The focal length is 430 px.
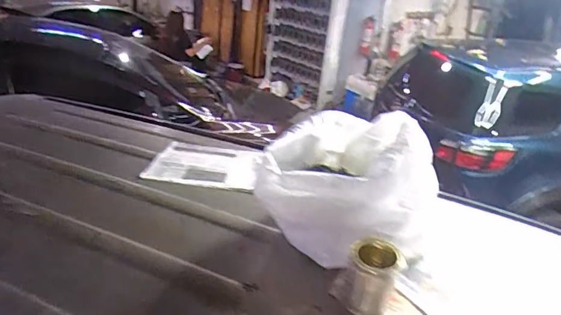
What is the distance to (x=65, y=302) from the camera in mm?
773

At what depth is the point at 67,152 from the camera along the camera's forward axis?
137.8cm

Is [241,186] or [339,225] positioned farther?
[241,186]

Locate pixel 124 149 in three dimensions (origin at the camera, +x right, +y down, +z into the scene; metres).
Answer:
(-0.495, -0.024, 1.381)

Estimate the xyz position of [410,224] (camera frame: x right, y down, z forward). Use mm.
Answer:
(268, 139, 897)

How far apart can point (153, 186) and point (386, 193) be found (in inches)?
26.14

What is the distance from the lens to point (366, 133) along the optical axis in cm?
107.2

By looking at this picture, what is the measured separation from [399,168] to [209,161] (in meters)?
0.668

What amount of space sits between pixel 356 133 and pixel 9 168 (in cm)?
97.2

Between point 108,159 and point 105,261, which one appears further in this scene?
point 108,159

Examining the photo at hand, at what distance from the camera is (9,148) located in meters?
1.293

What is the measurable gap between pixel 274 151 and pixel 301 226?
181mm

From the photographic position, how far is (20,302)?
0.772 metres

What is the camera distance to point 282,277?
87.0 cm

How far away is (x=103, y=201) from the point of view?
3.798 feet

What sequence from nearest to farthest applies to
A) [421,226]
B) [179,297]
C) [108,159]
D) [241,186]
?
[179,297] < [421,226] < [241,186] < [108,159]

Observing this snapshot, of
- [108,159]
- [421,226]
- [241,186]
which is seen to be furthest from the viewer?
[108,159]

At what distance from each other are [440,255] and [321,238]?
0.298m

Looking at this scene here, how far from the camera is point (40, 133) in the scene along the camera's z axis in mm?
1386

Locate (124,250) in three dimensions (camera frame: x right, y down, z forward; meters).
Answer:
(-0.330, 0.196, 0.916)

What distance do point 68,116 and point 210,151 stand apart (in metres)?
0.668

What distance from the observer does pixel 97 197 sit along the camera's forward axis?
3.814 ft

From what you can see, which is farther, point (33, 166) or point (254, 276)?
point (33, 166)
